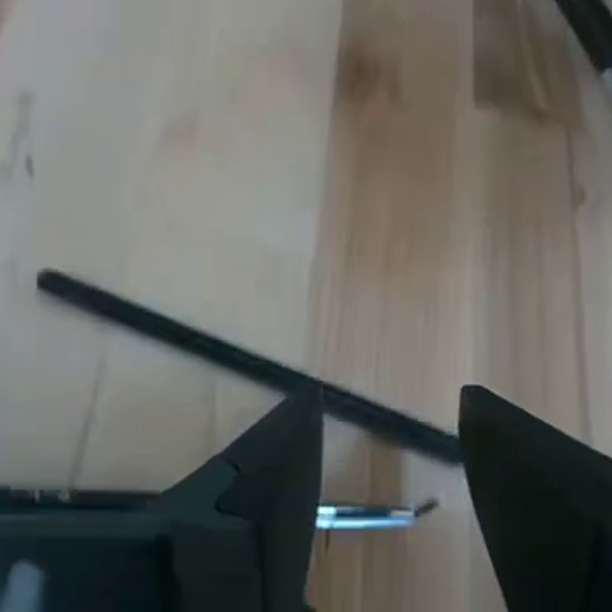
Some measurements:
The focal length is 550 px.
1. Which direction, left or right, aligns the end effector with the black handle at [201, 349]?
left
2. Work out where to send the fingers, relative to themselves, to reach the silvery ferrule at [361, 517]. I need it in meters. No need to be exact.
0.01 m left; 0.03 m down; 0.00 m forward
3. depth from camera for the black handle at [201, 349]
I need it in meters. No need to be exact.
0.12 m
